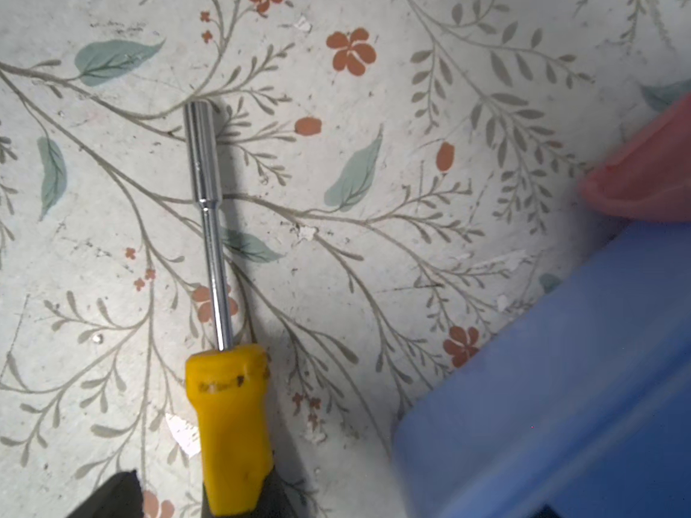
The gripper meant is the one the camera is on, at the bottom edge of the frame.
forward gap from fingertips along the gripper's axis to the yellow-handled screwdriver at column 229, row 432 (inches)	1
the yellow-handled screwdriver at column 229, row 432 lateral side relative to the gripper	left
